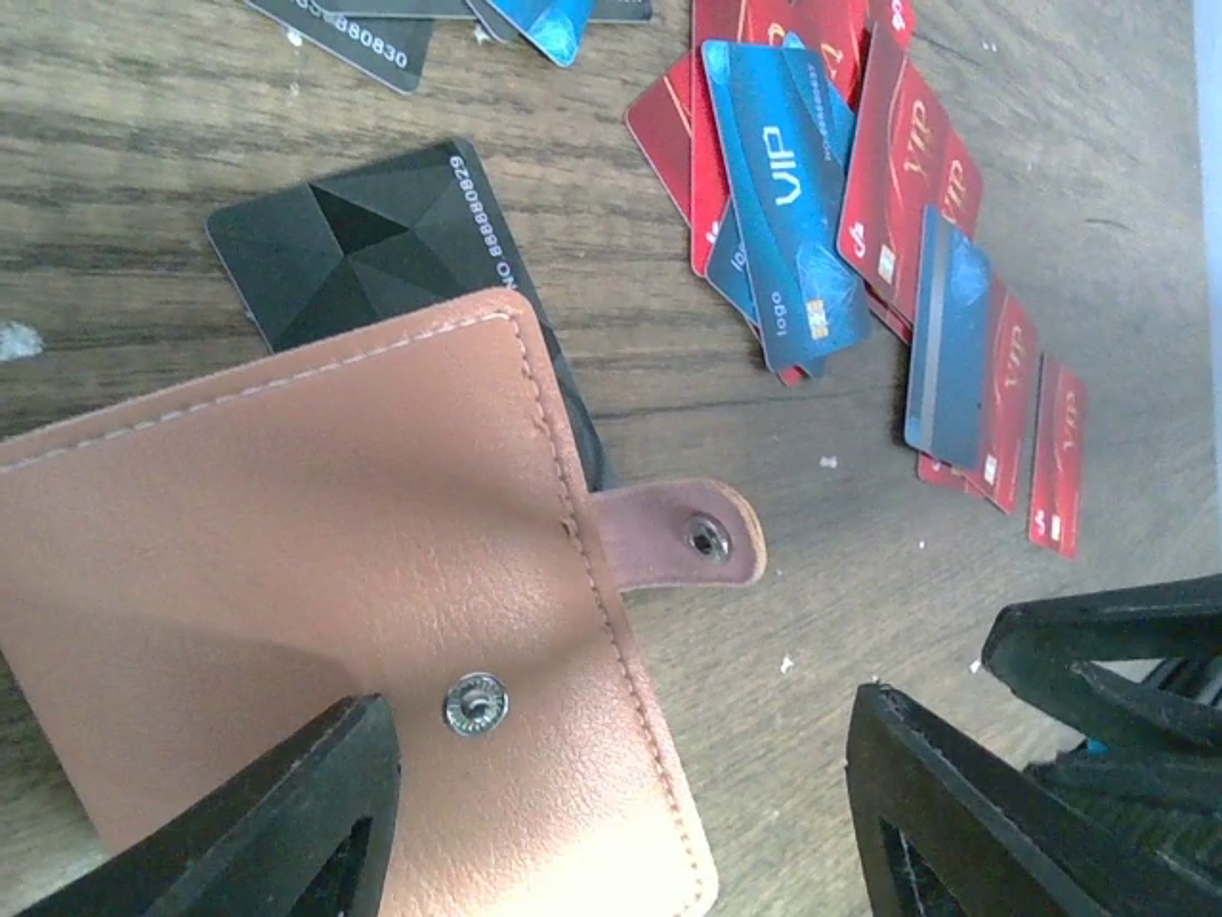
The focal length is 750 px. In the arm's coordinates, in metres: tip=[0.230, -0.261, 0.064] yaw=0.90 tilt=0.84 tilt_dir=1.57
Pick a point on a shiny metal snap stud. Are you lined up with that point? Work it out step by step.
Shiny metal snap stud: at (478, 702)
Spot straight below the gripper: (549, 711)
Gap right in the image ~ -0.010 m
Gap up in the image ~ 0.003 m
Image right, in the arm's axes = (cos(yaw), sin(yaw)) = (cos(0.90), sin(0.90)) = (0.622, 0.783)
Image up, in the arm's axes = (-sin(yaw), cos(yaw)) = (-0.783, 0.622)
Move = gap right * image right + gap up * image up = -0.010 * (0.622, 0.783) + 0.003 * (-0.783, 0.622) = (-0.009, -0.006) m
Target = tip + move = (0.230, -0.261) + (-0.009, -0.006) = (0.221, -0.267) m
Length of the move = sqrt((-0.009)**2 + (-0.006)**2) = 0.011 m
Lined up (within 0.02 m)? 0.011 < 0.02, so yes
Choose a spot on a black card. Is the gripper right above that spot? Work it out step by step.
Black card: at (329, 256)
Spot straight below the gripper: (549, 711)
Gap right in the image ~ -0.018 m
Gap up in the image ~ 0.073 m
Image right, in the arm's axes = (cos(yaw), sin(yaw)) = (cos(0.90), sin(0.90)) = (0.622, 0.783)
Image up, in the arm's axes = (-sin(yaw), cos(yaw)) = (-0.783, 0.622)
Move = gap right * image right + gap up * image up = -0.018 * (0.622, 0.783) + 0.073 * (-0.783, 0.622) = (-0.068, 0.031) m
Target = tip + move = (0.230, -0.261) + (-0.068, 0.031) = (0.162, -0.230) m
Length of the move = sqrt((-0.068)**2 + 0.031**2) = 0.075 m
Lined up (within 0.02 m)? 0.075 >= 0.02, so no
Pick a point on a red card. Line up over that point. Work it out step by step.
Red card: at (1062, 392)
Spot straight below the gripper: (549, 711)
Gap right in the image ~ 0.315 m
Gap up in the image ~ 0.078 m
Image right, in the arm's axes = (cos(yaw), sin(yaw)) = (cos(0.90), sin(0.90)) = (0.622, 0.783)
Image up, in the arm's axes = (-sin(yaw), cos(yaw)) = (-0.783, 0.622)
Move = gap right * image right + gap up * image up = 0.315 * (0.622, 0.783) + 0.078 * (-0.783, 0.622) = (0.135, 0.295) m
Target = tip + move = (0.230, -0.261) + (0.135, 0.295) = (0.365, 0.034) m
Length of the move = sqrt(0.135**2 + 0.295**2) = 0.324 m
Lined up before the move (within 0.02 m)? 0.324 >= 0.02, so no
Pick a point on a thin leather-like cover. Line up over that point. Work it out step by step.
Thin leather-like cover: at (249, 545)
Spot straight below the gripper: (549, 711)
Gap right in the image ~ -0.037 m
Gap up in the image ~ 0.026 m
Image right, in the arm's axes = (cos(yaw), sin(yaw)) = (cos(0.90), sin(0.90)) = (0.622, 0.783)
Image up, in the arm's axes = (-sin(yaw), cos(yaw)) = (-0.783, 0.622)
Move = gap right * image right + gap up * image up = -0.037 * (0.622, 0.783) + 0.026 * (-0.783, 0.622) = (-0.043, -0.013) m
Target = tip + move = (0.230, -0.261) + (-0.043, -0.013) = (0.187, -0.274) m
Length of the move = sqrt((-0.043)**2 + (-0.013)**2) = 0.045 m
Lined up before the move (within 0.02 m)? 0.045 >= 0.02, so no
